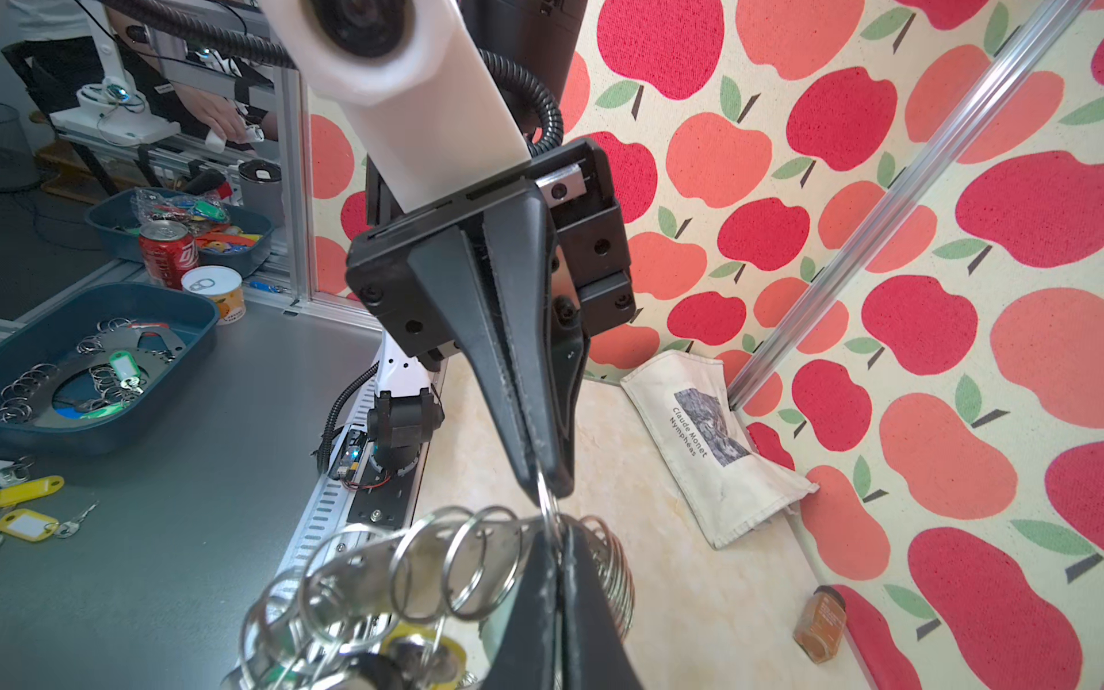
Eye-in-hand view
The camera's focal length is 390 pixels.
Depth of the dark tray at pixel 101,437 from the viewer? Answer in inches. about 17.6 inches
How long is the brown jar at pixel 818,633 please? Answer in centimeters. about 10.7 centimeters
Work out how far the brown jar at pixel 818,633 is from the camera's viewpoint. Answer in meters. about 0.570 meters
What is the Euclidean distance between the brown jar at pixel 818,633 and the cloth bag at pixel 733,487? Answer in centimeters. about 21.0 centimeters
